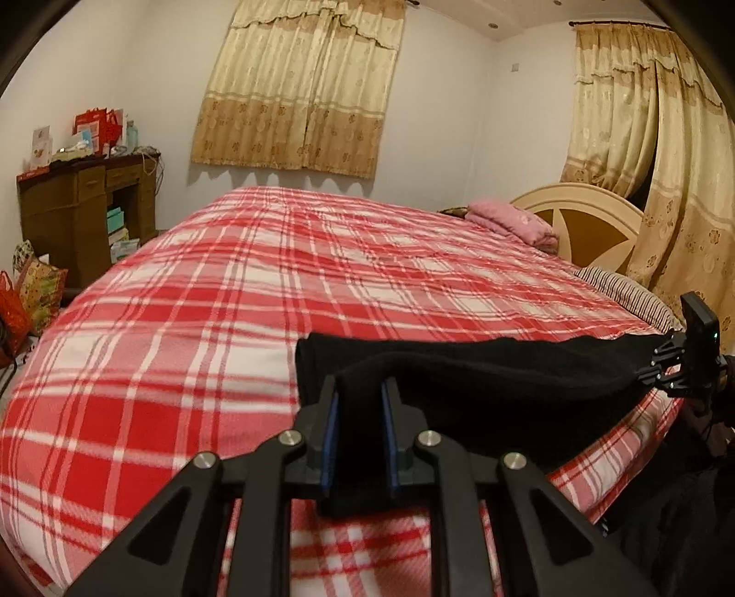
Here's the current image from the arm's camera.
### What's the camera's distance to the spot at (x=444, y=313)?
36.8 cm, roughly.

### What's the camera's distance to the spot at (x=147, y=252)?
33.5 cm, roughly.

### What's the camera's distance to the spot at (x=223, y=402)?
14.5 cm, roughly.

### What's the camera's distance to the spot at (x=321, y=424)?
8.6 cm, roughly.

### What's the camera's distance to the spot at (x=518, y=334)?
36.3 cm, roughly.

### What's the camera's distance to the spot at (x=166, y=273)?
26.6 cm, roughly.

